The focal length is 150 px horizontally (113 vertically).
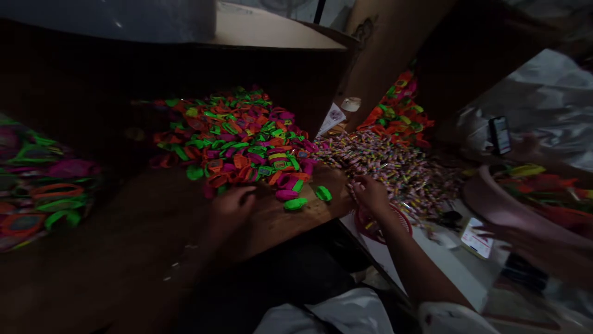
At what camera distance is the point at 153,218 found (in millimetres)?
326

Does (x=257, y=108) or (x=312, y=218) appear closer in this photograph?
(x=312, y=218)

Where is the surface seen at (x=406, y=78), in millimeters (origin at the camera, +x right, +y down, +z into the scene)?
(556, -574, 705)

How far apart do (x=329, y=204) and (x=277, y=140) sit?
1.064ft

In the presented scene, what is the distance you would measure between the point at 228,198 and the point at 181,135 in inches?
14.08

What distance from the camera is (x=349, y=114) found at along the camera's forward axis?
1.995ft

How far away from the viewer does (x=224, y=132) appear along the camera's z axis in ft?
1.761

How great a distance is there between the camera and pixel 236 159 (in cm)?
40.0

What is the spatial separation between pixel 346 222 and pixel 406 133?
2.011ft

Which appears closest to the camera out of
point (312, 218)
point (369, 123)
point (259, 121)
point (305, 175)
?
point (312, 218)

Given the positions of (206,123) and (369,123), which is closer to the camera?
(206,123)

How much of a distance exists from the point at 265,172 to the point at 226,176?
0.345 feet

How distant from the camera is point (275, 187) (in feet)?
1.395

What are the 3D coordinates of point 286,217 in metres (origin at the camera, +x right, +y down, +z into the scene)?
(-0.013, 0.167, 0.367)

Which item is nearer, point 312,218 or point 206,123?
point 312,218

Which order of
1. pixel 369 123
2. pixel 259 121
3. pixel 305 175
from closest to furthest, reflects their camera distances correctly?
pixel 305 175 < pixel 259 121 < pixel 369 123

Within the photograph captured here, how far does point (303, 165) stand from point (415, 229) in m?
0.413

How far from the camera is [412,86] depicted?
732 mm

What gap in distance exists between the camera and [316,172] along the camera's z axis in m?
0.491

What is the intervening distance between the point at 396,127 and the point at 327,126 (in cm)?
28.3

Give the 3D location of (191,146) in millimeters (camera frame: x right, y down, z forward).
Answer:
(-302, -83, 439)

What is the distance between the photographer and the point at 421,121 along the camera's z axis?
70.7 cm

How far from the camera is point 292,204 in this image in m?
0.375
